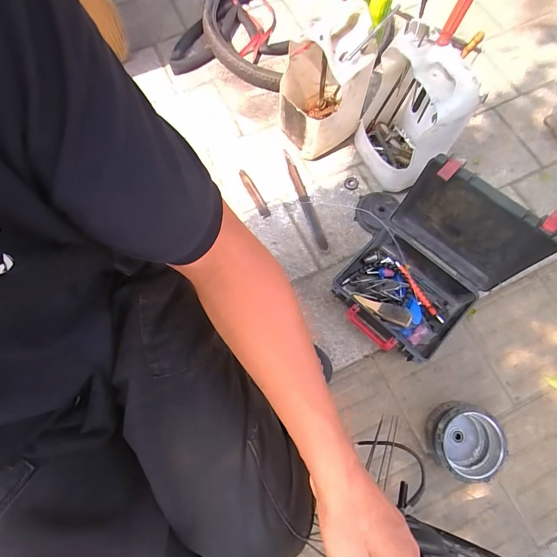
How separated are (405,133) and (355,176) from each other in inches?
7.59

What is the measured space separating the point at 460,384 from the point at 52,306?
2.777ft

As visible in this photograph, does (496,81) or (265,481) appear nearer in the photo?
(265,481)

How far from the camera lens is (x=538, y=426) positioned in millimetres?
745

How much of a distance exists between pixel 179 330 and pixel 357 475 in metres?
0.233

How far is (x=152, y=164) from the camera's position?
21.7 cm

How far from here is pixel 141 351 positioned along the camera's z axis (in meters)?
0.355

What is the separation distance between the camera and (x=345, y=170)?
96.3cm

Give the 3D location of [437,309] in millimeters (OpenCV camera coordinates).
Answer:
(400, 79, 815)

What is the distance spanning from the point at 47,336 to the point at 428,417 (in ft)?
2.586

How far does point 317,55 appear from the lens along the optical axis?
85.7 cm

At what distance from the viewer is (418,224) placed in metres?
0.786

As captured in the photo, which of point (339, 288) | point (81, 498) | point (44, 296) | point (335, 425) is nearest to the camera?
point (44, 296)

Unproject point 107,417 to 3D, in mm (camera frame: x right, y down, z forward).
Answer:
(-192, 156, 362)

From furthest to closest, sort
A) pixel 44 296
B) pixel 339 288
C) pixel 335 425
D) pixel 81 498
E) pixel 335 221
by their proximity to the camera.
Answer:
1. pixel 335 221
2. pixel 339 288
3. pixel 81 498
4. pixel 335 425
5. pixel 44 296

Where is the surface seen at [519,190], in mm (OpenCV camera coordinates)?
(695, -253, 931)

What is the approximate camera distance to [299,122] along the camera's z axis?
88.4 cm

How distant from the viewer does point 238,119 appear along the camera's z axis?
1.037 m

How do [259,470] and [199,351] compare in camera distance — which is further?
[199,351]

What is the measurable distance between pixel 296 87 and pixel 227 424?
0.943 m

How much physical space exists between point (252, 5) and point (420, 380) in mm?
1364

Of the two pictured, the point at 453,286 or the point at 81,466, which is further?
the point at 453,286

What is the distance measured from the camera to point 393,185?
35.33 inches
